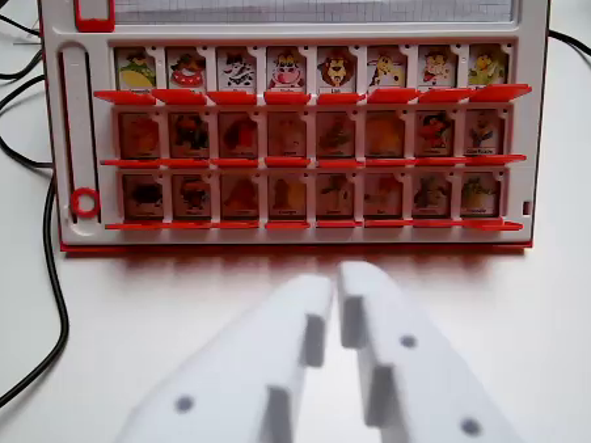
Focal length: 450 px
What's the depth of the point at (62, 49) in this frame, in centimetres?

Looks like 27.5 cm.

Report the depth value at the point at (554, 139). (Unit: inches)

Around 14.8 in.

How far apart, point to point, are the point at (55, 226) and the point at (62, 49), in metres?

roughly 0.116 m

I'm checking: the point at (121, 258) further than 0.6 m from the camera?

No

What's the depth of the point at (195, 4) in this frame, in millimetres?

About 279 mm.

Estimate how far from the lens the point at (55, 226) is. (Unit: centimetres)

Depth: 31.1 cm.

